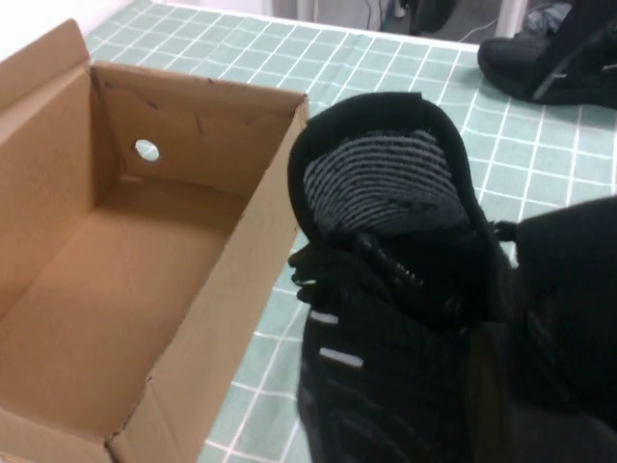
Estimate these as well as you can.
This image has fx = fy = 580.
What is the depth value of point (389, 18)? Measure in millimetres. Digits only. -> 2490
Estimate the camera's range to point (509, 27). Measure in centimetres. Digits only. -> 143.5
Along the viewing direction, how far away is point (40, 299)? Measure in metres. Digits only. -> 0.495
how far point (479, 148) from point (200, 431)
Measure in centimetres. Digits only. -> 41.5
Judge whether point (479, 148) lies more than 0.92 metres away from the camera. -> No
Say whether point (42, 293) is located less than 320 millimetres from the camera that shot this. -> No
